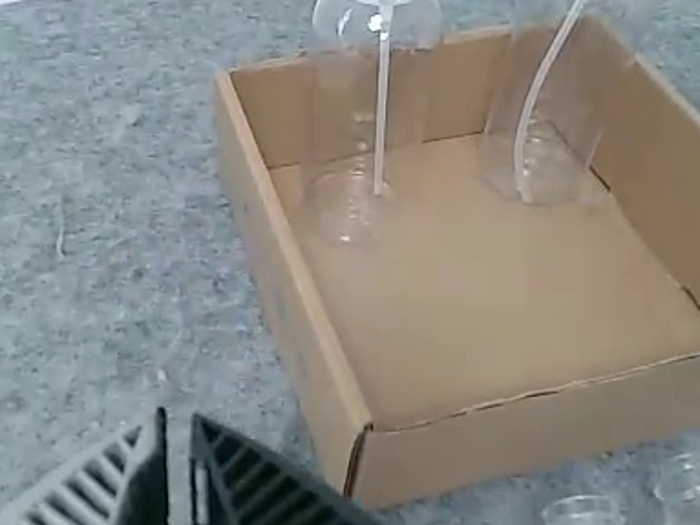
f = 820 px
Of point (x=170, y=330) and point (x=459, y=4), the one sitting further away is point (x=459, y=4).
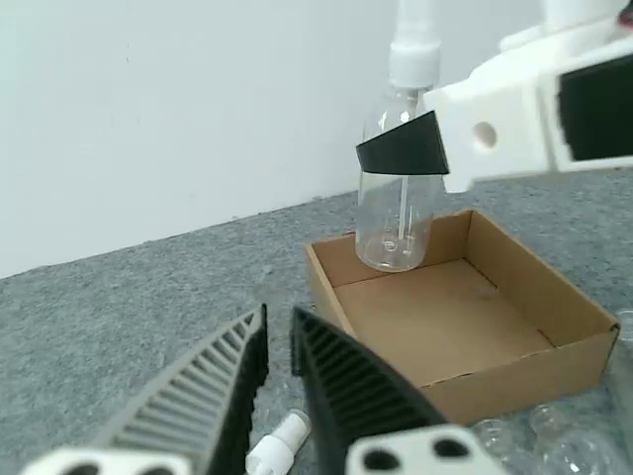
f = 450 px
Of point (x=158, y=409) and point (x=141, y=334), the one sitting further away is point (x=141, y=334).
